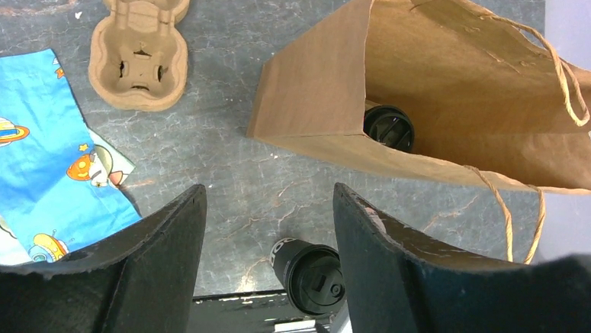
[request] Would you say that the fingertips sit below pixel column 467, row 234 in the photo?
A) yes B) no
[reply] B
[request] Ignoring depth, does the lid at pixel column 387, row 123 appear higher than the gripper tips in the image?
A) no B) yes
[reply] B
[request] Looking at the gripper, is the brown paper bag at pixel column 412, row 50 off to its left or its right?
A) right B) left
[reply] A
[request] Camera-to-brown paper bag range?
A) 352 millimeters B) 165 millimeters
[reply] A
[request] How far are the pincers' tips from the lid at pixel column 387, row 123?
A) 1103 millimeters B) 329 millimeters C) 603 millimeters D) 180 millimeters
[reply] B
